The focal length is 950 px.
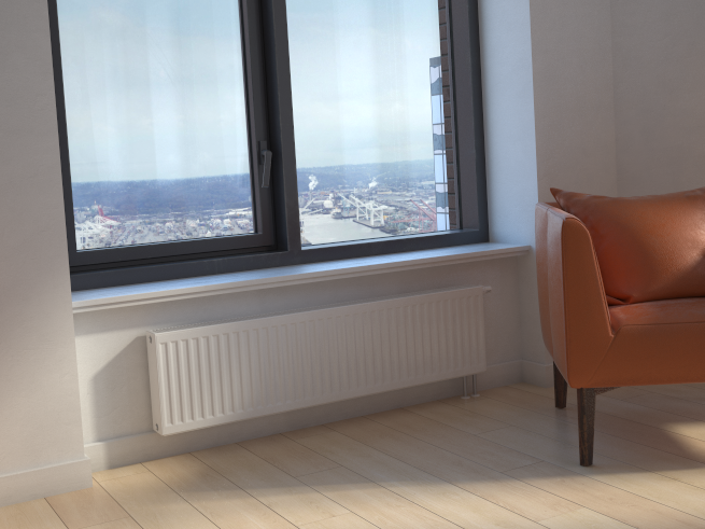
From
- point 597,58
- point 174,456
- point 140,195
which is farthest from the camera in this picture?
point 597,58

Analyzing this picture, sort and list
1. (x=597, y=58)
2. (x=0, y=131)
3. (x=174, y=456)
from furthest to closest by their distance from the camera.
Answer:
(x=597, y=58) → (x=174, y=456) → (x=0, y=131)

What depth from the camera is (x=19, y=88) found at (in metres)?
2.93

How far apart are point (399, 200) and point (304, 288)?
781mm

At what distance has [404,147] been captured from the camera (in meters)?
4.20

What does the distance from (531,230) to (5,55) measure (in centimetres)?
221

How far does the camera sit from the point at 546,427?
350 centimetres

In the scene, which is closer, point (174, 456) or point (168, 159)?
point (174, 456)

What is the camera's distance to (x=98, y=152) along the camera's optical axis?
353 cm

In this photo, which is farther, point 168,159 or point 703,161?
point 703,161

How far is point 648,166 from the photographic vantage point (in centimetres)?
416

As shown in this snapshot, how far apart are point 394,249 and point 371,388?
0.66m

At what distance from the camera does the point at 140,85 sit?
359 cm

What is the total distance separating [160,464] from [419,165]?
69.0 inches

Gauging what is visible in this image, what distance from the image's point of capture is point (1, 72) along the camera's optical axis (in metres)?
2.90

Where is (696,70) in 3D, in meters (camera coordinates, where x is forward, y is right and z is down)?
(4.06, 1.46, -0.82)

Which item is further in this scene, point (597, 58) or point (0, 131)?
point (597, 58)

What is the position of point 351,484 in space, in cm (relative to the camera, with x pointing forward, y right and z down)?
(301, 0, 69)

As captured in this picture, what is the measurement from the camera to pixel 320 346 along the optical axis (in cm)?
357

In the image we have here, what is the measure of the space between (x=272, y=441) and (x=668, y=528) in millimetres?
1486

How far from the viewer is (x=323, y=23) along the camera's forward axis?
3.96m

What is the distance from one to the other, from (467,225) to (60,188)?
197cm

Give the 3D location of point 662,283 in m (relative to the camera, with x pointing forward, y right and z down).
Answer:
(3.20, 1.03, 0.06)
